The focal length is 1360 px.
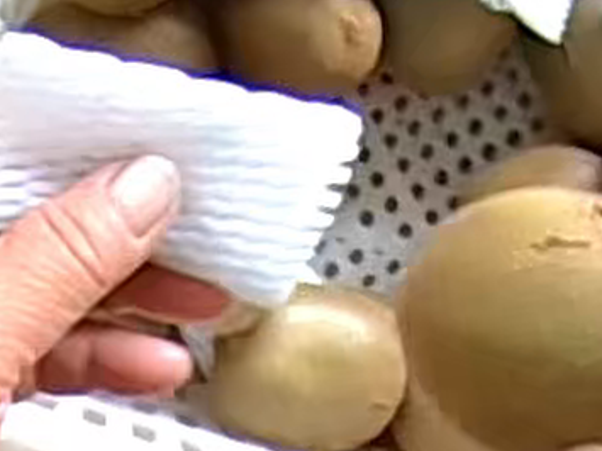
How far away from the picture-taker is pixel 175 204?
282mm

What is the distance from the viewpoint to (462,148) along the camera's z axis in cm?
51.6

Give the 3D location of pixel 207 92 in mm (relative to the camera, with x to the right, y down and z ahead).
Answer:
(-19, -27, 280)

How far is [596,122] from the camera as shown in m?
0.482

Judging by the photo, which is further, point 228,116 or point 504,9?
point 504,9

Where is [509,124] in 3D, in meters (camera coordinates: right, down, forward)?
(0.077, -0.038, 0.517)

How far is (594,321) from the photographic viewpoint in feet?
0.708

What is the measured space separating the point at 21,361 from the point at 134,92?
6.0cm

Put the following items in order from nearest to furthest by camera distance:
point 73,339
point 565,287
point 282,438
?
1. point 565,287
2. point 73,339
3. point 282,438

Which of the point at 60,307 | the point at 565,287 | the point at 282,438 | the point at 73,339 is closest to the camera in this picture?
the point at 565,287

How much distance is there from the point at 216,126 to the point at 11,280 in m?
0.055

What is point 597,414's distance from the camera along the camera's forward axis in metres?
0.219

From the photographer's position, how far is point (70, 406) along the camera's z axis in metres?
0.379

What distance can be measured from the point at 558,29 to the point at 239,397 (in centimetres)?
16.3

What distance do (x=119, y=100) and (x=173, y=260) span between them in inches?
1.54

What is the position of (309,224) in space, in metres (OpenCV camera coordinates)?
(0.002, 0.000, 0.295)

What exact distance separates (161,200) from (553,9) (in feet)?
0.750

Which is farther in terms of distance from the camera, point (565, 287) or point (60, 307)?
point (60, 307)

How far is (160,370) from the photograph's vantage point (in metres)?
0.303

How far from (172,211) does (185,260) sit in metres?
0.016

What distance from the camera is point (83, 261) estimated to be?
0.875ft

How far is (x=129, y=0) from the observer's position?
0.430 m

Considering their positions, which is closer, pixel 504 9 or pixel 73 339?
pixel 73 339
